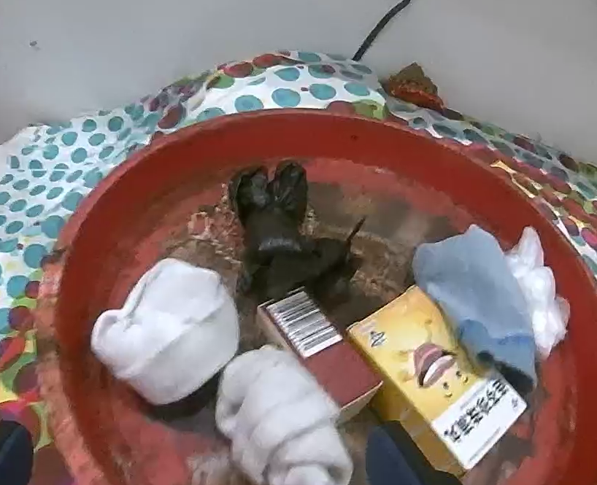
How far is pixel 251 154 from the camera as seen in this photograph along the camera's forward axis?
32.4cm

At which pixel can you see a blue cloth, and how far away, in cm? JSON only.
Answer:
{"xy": [479, 309], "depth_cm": 20.8}

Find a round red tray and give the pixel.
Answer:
[596, 433]

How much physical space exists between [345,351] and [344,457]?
51 millimetres

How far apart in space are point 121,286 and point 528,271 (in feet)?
0.769

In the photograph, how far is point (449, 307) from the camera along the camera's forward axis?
21.4cm

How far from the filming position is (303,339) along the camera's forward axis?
7.66 inches

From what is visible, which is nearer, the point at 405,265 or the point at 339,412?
the point at 339,412

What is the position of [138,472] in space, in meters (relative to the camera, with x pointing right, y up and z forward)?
(-0.065, -0.098, 0.164)

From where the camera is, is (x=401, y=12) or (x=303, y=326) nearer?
(x=303, y=326)

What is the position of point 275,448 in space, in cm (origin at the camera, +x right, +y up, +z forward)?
(-0.6, -7.2, 14.6)

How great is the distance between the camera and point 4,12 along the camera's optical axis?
0.489 meters

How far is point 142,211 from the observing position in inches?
10.63

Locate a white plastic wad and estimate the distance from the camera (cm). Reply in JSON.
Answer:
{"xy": [541, 281], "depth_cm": 23.5}

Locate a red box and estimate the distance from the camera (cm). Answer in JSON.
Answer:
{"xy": [317, 346], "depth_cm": 19.3}

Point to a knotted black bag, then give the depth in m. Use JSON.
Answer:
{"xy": [274, 238], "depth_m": 0.215}

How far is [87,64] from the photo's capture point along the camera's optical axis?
53.7 cm

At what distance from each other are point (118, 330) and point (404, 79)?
1.321ft

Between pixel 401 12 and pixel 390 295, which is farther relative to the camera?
pixel 401 12

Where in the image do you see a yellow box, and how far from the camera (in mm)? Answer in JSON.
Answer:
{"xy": [434, 382], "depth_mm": 187}

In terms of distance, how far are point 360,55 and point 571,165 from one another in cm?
26.2

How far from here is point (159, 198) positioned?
28.2 cm

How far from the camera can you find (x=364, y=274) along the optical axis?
26.9cm
